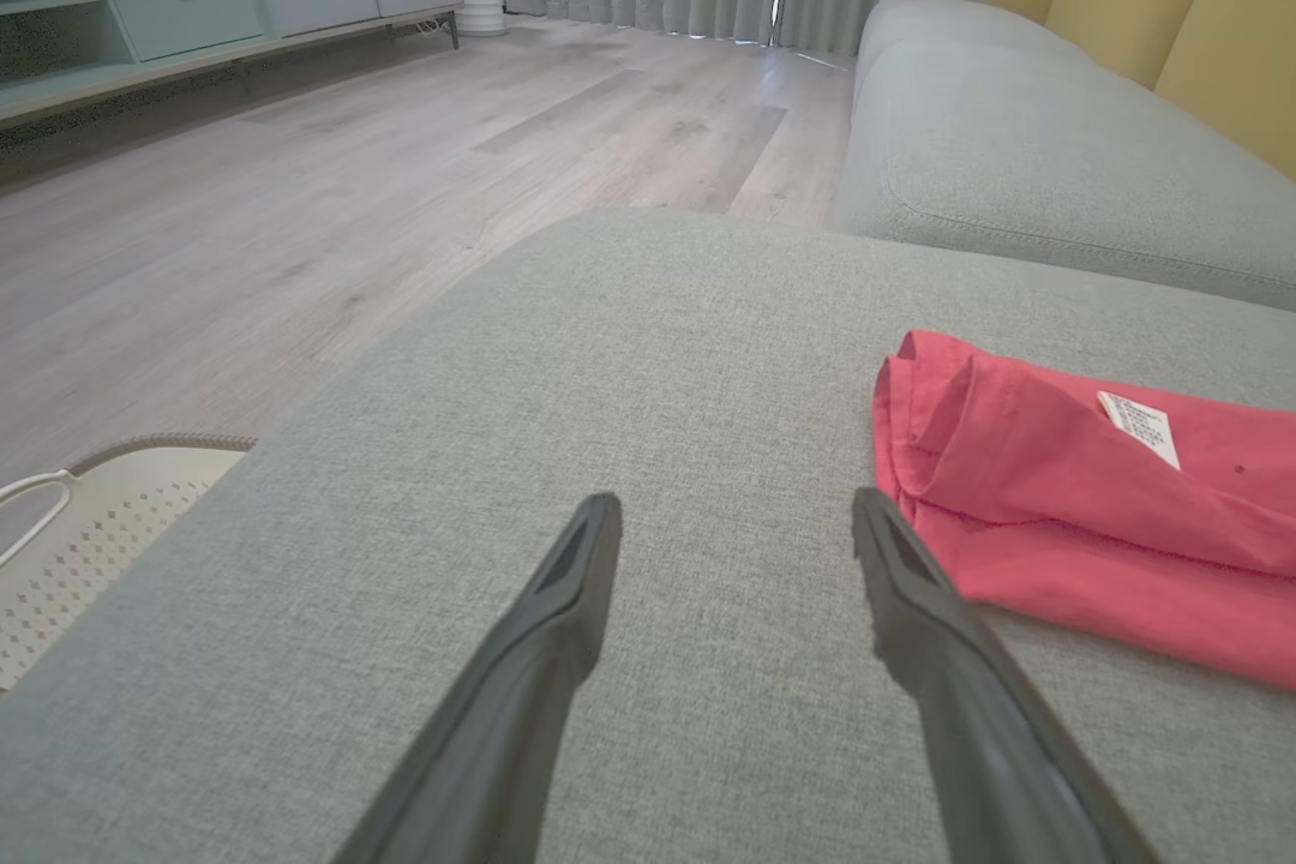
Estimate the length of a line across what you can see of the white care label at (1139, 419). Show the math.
Actual span ≈ 2.9 cm
Opposite edges: (1100, 391), (1174, 444)
Apparent span = √((1174 - 1100)² + (444 - 391)²) = 91 px
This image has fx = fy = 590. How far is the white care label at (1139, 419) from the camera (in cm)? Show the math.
Distance from the camera = focal length × actual span / apparent span = 590 × 2.9 / 91 = 18.8 cm
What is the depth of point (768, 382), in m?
0.244
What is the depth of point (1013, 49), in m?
1.154
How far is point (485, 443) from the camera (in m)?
0.216
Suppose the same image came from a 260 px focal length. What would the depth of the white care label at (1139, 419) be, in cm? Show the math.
Distance from the camera = focal length × actual span / apparent span = 260 × 2.9 / 91 = 8.3 cm
